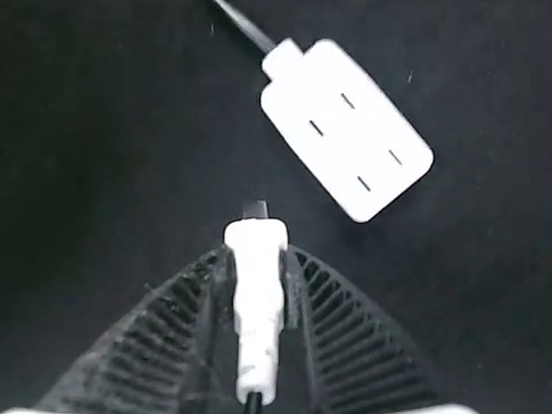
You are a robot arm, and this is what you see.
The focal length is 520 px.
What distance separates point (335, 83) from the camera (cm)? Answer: 14.7
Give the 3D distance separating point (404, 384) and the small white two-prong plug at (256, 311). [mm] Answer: 41
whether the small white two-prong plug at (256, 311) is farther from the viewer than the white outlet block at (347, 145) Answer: No.
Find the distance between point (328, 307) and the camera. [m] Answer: 0.107
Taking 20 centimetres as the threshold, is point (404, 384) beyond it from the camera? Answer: No.
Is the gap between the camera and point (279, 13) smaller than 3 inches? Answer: No.
